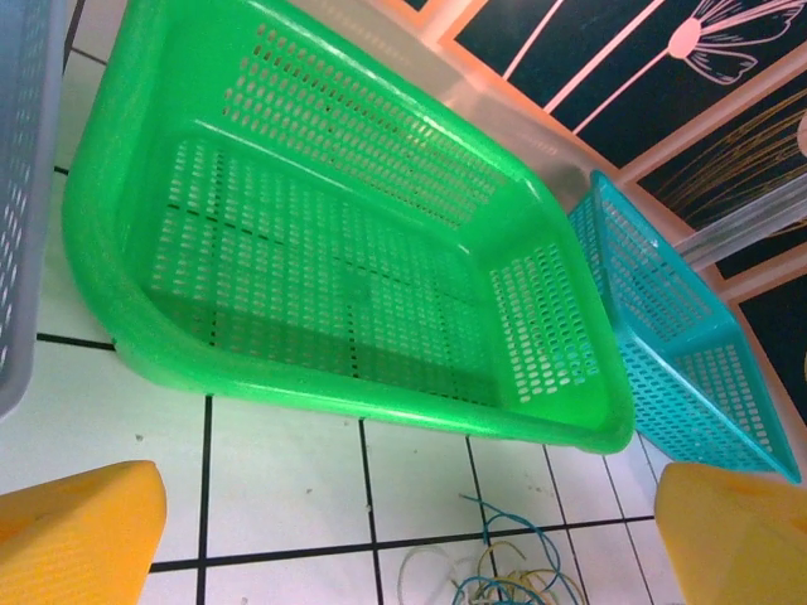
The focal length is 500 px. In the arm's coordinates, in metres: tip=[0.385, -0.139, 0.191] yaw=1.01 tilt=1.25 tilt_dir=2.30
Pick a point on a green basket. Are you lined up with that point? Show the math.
Green basket: at (293, 233)
Spot straight below the gripper: (118, 603)
Gap right in the picture ≈ 0.034 m
Gap up in the picture ≈ 0.232 m
Picture right, in the arm's axes = (cos(yaw), sin(yaw)) = (cos(1.01), sin(1.01)) = (0.532, 0.847)
Picture up, in the arm's axes = (-sin(yaw), cos(yaw)) = (-0.847, 0.532)
Move = gap right * picture right + gap up * picture up = 0.034 * (0.532, 0.847) + 0.232 * (-0.847, 0.532) = (-0.178, 0.152) m
Target = tip + move = (0.385, -0.139) + (-0.178, 0.152) = (0.207, 0.013) m
Distance to move = sqrt((-0.178)^2 + 0.152^2) = 0.234 m
Lined up (within 0.02 m)? 0.234 >= 0.02, so no
